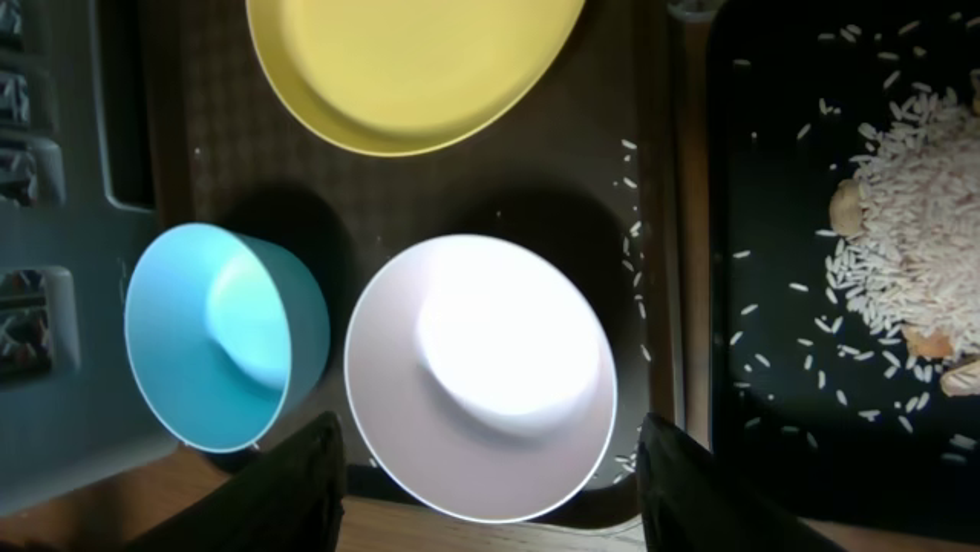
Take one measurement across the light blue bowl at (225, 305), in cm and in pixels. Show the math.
True size ≈ 11.7 cm
Opposite edges: (144, 255), (294, 406)
Size in the image = sqrt((294 - 144)^2 + (406 - 255)^2) = 213 px
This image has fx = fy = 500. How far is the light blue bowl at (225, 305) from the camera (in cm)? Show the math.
Distance from the camera = focal length * true size / size in the image = 500 * 11.7 / 213 = 27.5 cm
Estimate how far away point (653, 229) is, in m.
0.217
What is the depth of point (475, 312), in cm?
24.5
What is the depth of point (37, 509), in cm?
40.7
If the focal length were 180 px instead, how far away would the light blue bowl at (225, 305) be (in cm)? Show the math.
Distance from the camera = focal length * true size / size in the image = 180 * 11.7 / 213 = 9.9 cm
